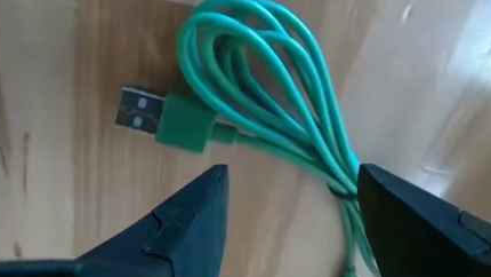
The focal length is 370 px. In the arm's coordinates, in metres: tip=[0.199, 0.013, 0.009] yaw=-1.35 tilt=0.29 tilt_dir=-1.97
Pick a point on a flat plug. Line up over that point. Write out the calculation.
Flat plug: at (137, 112)
Spot straight below the gripper: (283, 145)
Offset right in the image ≈ -0.045 m
Offset up in the image ≈ 0.015 m
Image right, in the arm's axes = (cos(yaw), sin(yaw)) = (cos(-1.35), sin(-1.35)) = (0.219, -0.976)
Image up, in the arm's axes = (-sin(yaw), cos(yaw)) = (0.976, 0.219)
Move = offset right × image right + offset up × image up = -0.045 × (0.219, -0.976) + 0.015 × (0.976, 0.219) = (0.005, 0.047) m
Target = tip + move = (0.199, 0.013) + (0.005, 0.047) = (0.204, 0.060) m
Length of the move = √(0.005² + 0.047²) = 0.047 m
Lined up before the move (within 0.02 m)? 0.047 ≥ 0.02, so no
